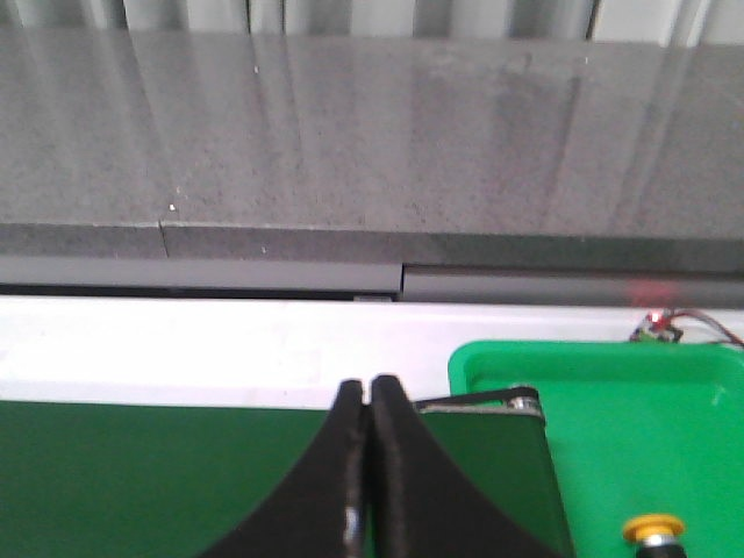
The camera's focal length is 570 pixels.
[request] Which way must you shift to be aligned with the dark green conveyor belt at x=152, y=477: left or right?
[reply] left
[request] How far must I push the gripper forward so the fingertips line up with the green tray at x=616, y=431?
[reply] 28.6 cm
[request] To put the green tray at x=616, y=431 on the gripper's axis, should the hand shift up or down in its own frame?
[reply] down
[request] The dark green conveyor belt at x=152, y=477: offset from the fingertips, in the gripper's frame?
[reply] left by 13.4 cm, down by 17.0 cm, forward by 18.2 cm
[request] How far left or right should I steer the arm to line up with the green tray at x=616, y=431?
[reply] right by 19.2 cm
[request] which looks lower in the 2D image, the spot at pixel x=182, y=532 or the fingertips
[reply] the spot at pixel x=182, y=532
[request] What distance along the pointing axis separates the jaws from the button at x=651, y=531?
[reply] 18.5 cm
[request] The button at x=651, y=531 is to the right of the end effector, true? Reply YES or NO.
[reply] YES
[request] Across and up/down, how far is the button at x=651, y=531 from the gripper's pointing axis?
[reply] right by 17.4 cm, down by 21.4 cm
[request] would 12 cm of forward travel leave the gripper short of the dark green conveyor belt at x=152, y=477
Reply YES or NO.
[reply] YES
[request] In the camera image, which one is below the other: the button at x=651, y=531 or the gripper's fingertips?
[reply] the button at x=651, y=531
